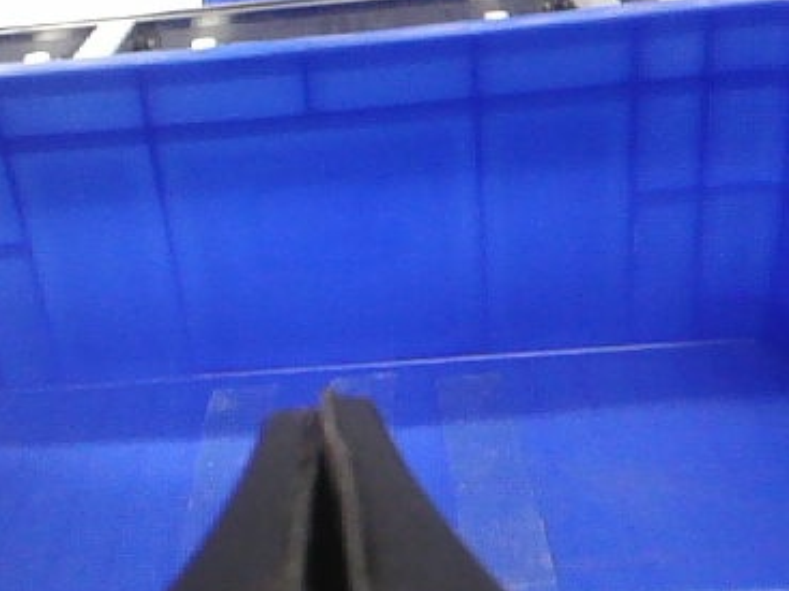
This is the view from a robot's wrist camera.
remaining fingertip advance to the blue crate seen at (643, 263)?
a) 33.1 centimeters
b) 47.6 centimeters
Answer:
a
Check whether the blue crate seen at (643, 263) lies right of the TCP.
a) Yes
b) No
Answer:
a
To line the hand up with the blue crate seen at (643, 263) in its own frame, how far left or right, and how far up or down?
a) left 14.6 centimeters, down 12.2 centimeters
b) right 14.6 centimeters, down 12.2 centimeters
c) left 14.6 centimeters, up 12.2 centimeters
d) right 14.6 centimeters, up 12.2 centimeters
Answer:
b
